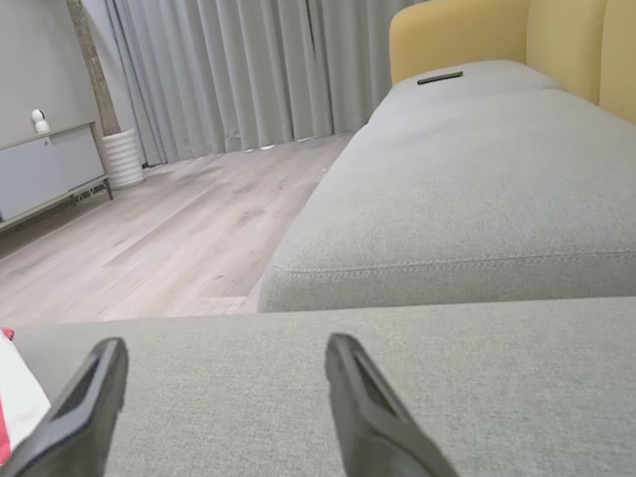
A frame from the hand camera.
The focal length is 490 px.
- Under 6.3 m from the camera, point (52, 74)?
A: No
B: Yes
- B
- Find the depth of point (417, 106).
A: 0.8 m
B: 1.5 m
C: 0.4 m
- B
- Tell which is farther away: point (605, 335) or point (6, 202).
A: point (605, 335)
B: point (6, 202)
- B
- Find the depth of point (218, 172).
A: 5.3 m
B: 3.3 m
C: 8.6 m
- B
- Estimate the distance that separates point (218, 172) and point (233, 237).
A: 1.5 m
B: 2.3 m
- A
